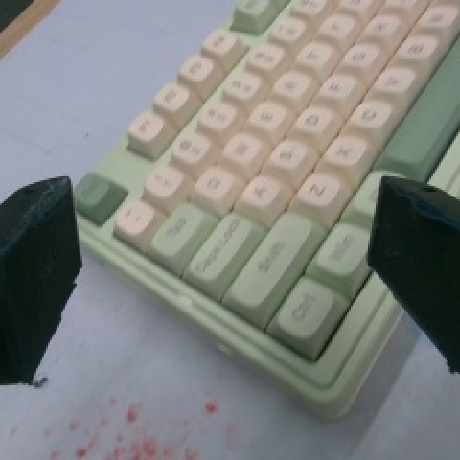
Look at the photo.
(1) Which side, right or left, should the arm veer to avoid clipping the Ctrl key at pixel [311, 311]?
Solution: Left.
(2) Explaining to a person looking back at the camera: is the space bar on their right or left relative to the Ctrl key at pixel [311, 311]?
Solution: Left.
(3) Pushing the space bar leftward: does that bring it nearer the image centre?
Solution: Yes.
